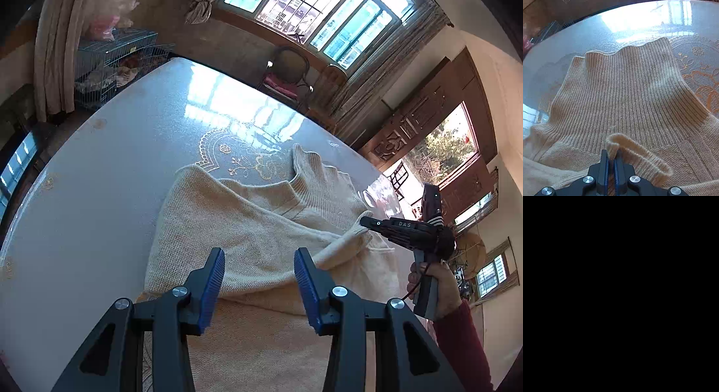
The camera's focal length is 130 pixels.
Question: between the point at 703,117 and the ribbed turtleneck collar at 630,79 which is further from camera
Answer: the ribbed turtleneck collar at 630,79

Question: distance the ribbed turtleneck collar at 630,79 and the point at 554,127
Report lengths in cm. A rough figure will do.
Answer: 15 centimetres

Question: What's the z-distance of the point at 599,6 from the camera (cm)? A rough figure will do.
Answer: 183 centimetres

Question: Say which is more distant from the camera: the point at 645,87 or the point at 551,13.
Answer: the point at 551,13

